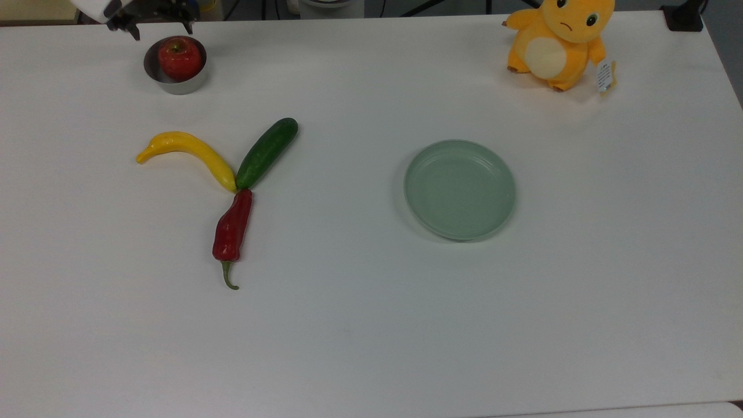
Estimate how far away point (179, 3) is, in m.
0.847
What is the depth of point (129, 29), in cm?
88.3
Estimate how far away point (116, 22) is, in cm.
87.3
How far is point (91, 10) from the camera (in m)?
0.725
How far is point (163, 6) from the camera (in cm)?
83.8
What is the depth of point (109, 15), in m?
0.744
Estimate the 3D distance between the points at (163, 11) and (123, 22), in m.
0.083
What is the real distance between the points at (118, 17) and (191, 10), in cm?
13.2
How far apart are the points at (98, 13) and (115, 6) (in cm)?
2.7
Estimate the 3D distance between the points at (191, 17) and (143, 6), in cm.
10.1
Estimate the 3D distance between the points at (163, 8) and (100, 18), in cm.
13.6
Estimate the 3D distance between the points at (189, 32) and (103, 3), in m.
0.210
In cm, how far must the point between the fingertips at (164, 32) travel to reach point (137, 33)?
4.5
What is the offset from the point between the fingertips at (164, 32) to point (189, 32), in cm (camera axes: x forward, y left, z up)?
-0.6, -4.7, -0.2
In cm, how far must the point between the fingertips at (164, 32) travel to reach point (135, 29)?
4.8
